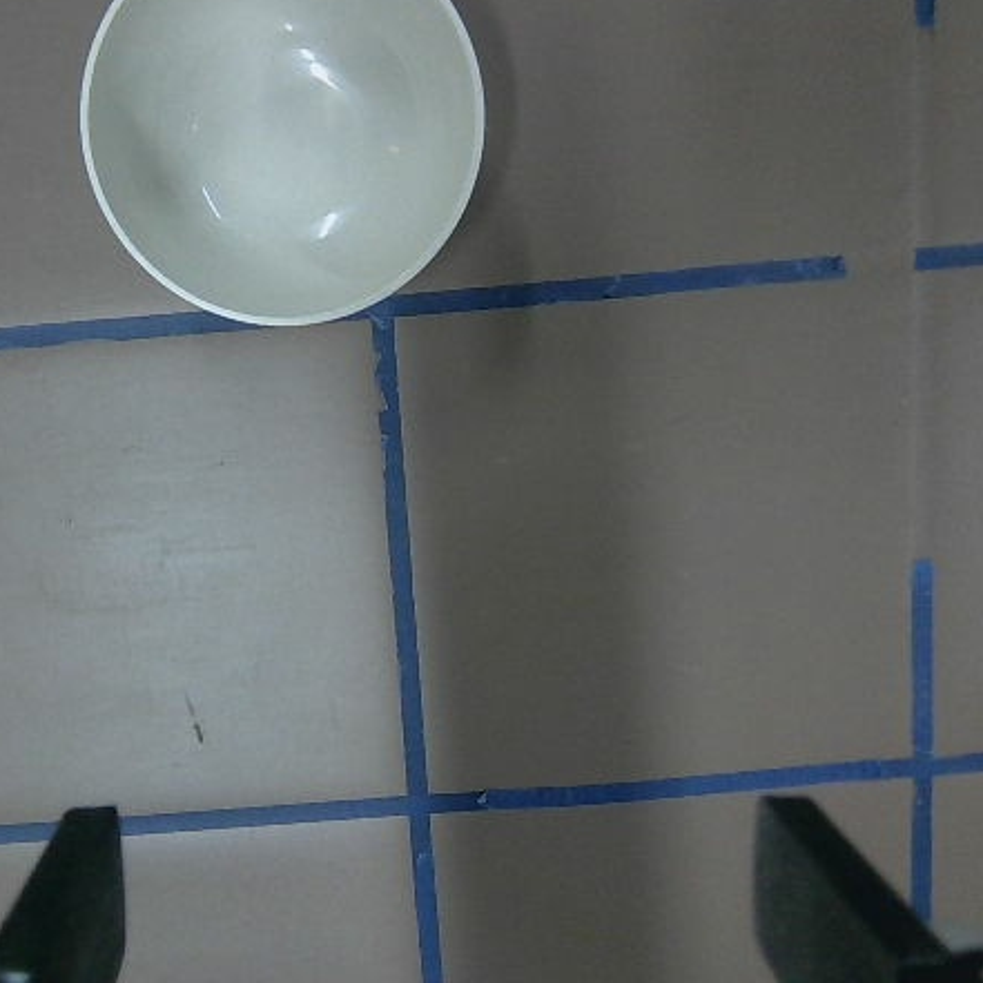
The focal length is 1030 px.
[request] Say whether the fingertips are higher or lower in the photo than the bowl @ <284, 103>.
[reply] In the photo, the fingertips appear lower than the bowl @ <284, 103>.
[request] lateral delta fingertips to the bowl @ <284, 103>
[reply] Just about 4.4 cm left.
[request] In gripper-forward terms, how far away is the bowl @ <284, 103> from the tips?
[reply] The bowl @ <284, 103>: 30.9 cm.
